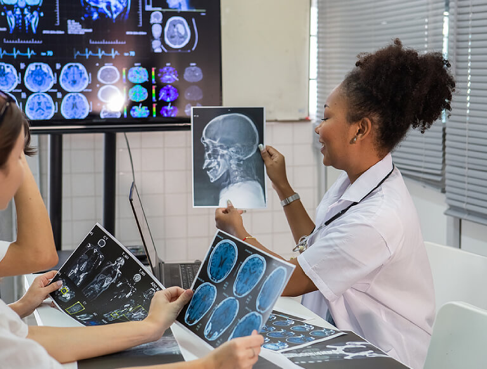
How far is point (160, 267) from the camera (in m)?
2.01
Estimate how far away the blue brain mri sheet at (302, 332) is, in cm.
145.8
